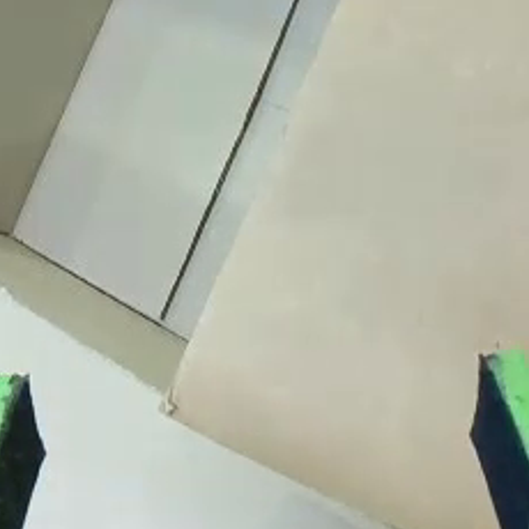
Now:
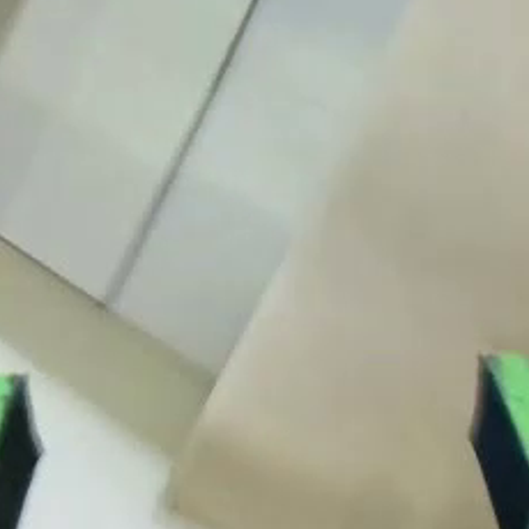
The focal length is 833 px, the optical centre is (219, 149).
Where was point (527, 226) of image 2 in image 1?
[466, 159]
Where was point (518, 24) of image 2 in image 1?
out of view
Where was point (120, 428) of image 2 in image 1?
[154, 396]
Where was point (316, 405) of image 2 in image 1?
[296, 327]
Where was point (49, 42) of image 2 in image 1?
[108, 98]
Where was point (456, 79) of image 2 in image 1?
[394, 42]
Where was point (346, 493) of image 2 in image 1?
[328, 408]
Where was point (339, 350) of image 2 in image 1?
[312, 277]
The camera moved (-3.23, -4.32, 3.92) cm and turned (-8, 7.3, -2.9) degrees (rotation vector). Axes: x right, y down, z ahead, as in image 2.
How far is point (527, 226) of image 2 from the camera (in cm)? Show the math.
Match in image 1: (466, 159)
Lens distortion: too large to triangulate
Depth ≈ 18.3 cm
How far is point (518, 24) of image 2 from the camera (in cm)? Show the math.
Match in image 1: out of view, so can't triangulate
Depth ≈ 18.3 cm
